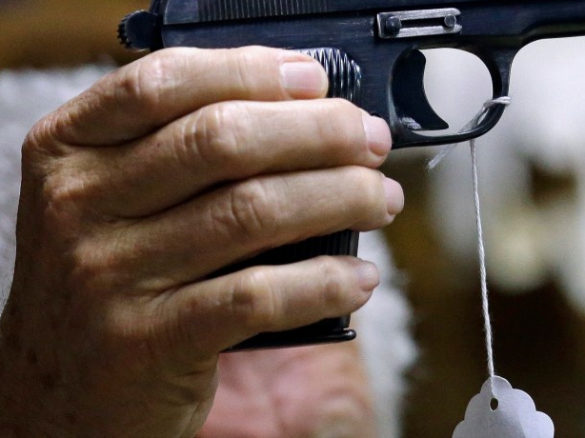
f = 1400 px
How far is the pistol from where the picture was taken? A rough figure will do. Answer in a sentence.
The camera depth at the pistol is 42 centimetres.
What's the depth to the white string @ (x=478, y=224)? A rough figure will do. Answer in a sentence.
The photo places the white string @ (x=478, y=224) at a depth of 43 centimetres.
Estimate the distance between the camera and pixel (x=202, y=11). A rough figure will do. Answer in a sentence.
In camera coordinates, pixel (x=202, y=11) has a depth of 40 centimetres.
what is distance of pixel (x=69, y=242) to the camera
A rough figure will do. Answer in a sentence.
Pixel (x=69, y=242) is at a depth of 40 centimetres.
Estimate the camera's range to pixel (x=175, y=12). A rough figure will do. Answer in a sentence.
The camera depth at pixel (x=175, y=12) is 40 centimetres.
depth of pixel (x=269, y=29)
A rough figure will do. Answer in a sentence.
Pixel (x=269, y=29) lies at roughly 41 centimetres from the camera.
